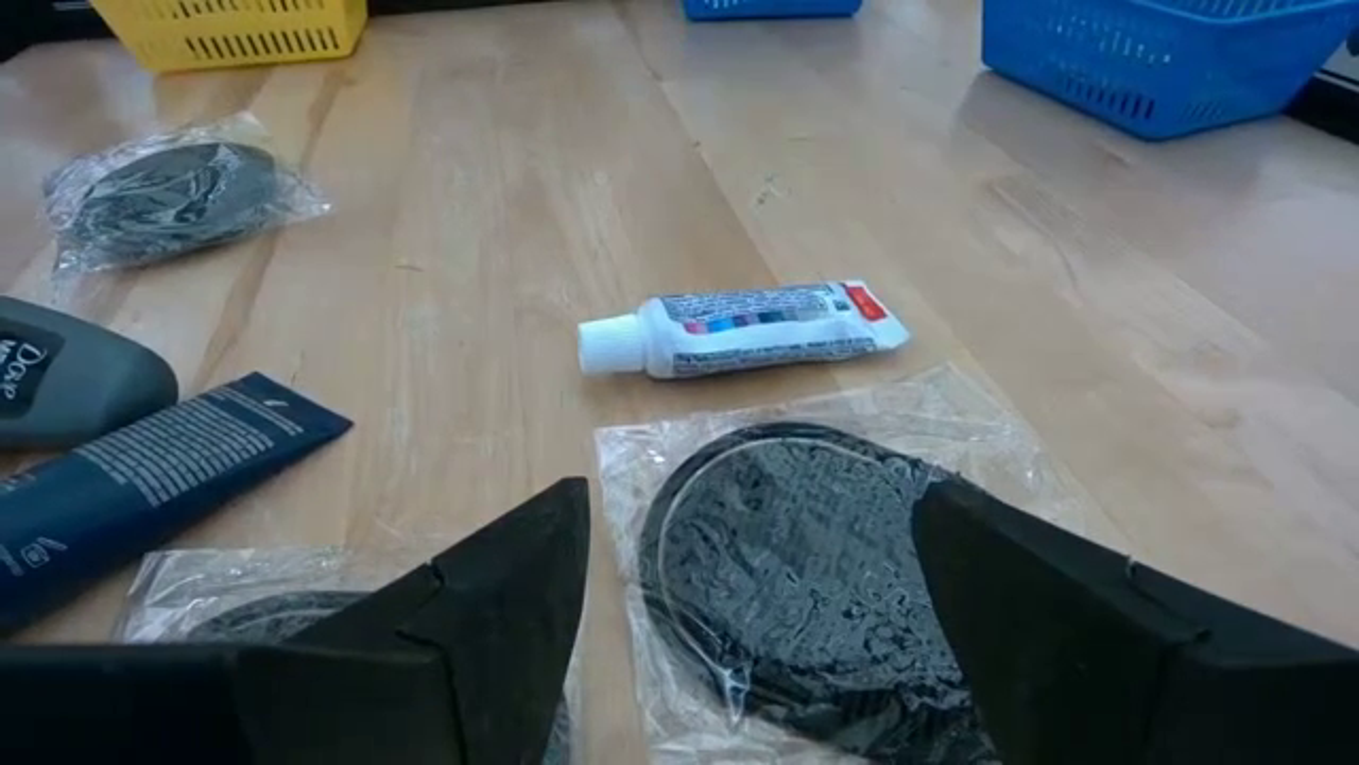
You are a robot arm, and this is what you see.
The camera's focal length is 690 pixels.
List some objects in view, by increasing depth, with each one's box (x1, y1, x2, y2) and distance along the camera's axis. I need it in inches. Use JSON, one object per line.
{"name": "black disc in plastic", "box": [187, 591, 571, 765], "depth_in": 6.1}
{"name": "dark blue tube", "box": [0, 374, 352, 635], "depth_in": 6.1}
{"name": "black disc in plastic", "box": [639, 423, 994, 765], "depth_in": 6.3}
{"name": "white toothpaste tube", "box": [578, 280, 909, 378], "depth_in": 8.0}
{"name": "black disc in plastic", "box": [66, 142, 278, 266], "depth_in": 11.1}
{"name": "blue plastic basket", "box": [983, 0, 1359, 140], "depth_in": 12.5}

